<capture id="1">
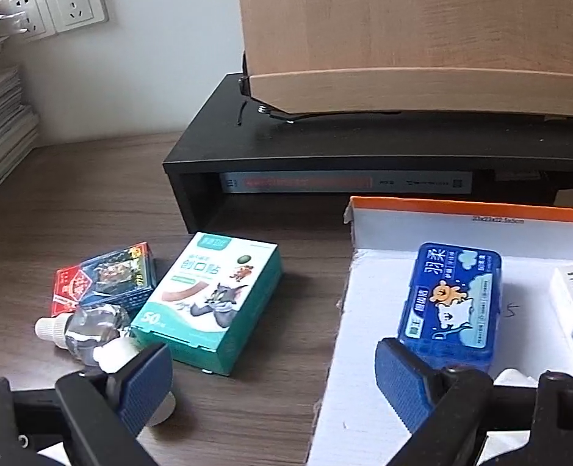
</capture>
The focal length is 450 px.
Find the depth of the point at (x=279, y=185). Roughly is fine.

0.42m

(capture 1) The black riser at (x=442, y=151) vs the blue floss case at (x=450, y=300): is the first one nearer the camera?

No

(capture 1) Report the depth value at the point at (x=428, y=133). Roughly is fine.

0.34m

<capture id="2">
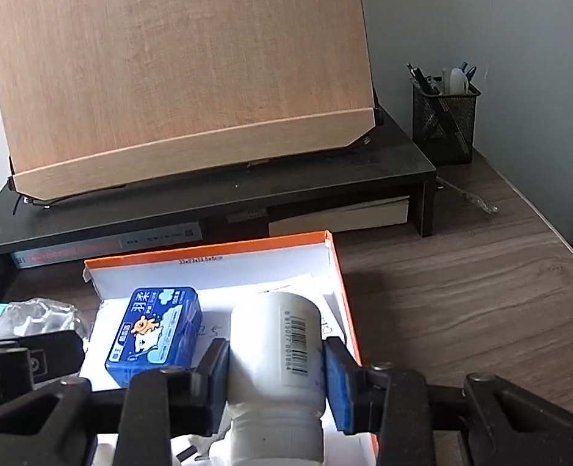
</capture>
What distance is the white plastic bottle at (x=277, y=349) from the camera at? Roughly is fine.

0.12m

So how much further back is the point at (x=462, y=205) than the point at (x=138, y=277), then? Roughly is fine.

0.08m

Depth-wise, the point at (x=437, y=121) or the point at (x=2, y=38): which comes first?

The point at (x=2, y=38)

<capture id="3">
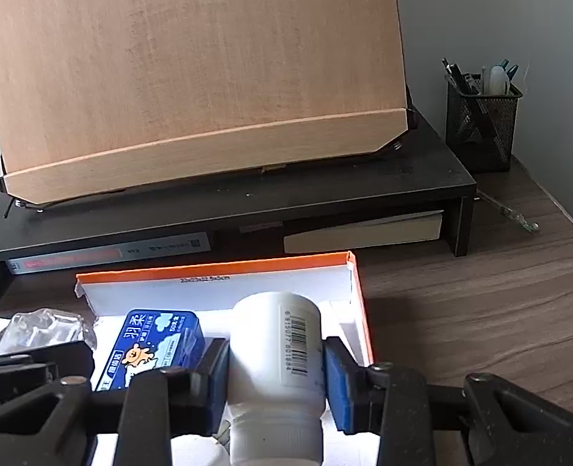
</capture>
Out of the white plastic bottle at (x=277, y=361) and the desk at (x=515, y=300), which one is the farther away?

The desk

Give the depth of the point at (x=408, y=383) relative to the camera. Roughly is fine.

0.09m

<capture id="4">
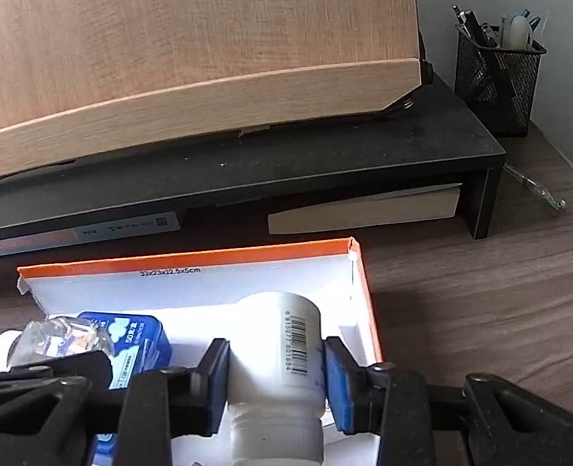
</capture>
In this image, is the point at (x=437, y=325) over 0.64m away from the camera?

No

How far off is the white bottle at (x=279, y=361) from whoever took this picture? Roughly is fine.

0.12m

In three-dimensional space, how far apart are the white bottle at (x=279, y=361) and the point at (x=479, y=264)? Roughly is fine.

0.23m

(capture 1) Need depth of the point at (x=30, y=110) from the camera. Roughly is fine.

0.60m

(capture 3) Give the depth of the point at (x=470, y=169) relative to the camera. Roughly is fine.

0.50m

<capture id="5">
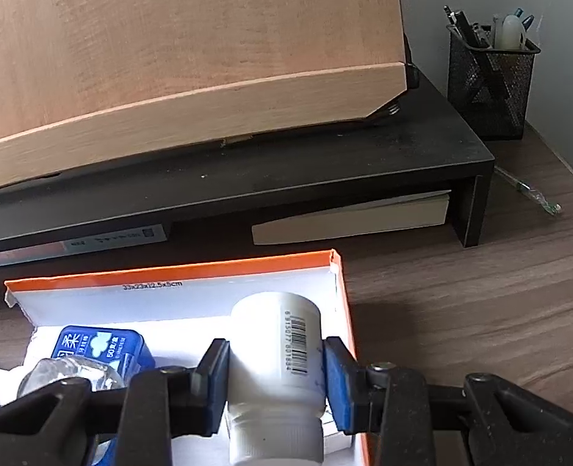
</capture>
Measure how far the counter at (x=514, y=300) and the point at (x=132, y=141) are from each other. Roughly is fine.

0.28m

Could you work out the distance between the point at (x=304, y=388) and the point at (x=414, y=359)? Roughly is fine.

0.16m

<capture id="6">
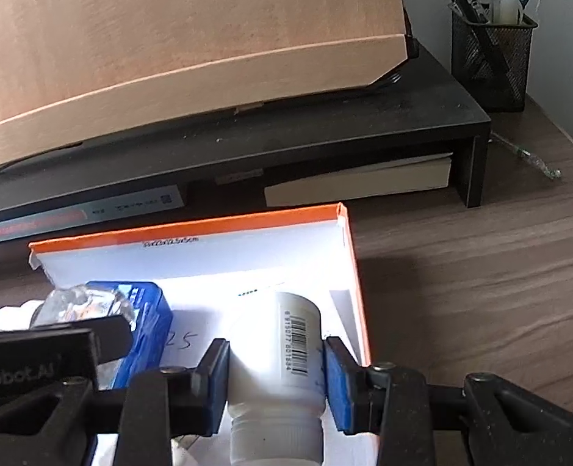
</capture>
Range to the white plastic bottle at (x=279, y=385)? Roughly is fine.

0.12m

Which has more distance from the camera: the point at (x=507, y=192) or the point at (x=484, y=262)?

The point at (x=507, y=192)

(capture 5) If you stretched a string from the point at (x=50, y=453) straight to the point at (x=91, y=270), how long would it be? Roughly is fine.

0.31m

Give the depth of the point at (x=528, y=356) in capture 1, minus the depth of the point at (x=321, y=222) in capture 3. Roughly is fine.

-0.13m

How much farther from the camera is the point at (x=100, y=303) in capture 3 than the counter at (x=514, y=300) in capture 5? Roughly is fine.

0.09m

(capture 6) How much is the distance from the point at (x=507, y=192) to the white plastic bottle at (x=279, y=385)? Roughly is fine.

0.29m

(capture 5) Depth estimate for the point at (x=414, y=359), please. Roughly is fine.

0.25m

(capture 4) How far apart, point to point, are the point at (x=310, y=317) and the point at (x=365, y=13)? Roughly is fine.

0.23m

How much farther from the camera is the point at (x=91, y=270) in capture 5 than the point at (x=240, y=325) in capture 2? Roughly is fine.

0.21m

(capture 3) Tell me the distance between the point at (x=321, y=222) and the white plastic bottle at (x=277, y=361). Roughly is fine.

0.27m

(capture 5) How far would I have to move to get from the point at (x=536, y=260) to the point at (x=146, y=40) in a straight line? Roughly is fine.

0.31m

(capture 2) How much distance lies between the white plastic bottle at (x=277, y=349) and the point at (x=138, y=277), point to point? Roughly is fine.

0.31m

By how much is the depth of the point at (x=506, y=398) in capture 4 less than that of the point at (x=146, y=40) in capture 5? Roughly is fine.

0.20m

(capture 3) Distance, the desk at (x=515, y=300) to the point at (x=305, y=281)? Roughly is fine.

0.17m

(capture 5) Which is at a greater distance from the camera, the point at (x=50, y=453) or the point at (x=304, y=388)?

The point at (x=304, y=388)

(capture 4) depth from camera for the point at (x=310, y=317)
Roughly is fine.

0.14m

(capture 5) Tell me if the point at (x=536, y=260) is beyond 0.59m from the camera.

No

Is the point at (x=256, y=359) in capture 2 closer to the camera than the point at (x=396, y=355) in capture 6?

Yes

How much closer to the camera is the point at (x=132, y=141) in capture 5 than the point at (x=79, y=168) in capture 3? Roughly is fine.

0.08m

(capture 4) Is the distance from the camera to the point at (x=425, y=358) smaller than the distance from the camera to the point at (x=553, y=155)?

Yes

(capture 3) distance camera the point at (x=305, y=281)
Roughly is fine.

0.35m

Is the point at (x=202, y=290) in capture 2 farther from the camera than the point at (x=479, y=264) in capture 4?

Yes

